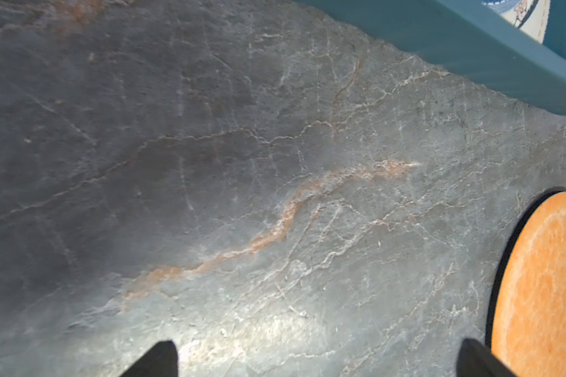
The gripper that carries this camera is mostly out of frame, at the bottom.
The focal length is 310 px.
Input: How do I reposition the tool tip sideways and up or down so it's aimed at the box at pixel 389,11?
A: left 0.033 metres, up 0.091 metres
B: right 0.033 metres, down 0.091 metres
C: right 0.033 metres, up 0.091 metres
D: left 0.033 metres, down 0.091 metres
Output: C: right 0.033 metres, up 0.091 metres
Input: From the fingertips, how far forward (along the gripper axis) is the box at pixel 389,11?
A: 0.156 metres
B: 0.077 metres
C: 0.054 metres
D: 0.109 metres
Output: B: 0.077 metres
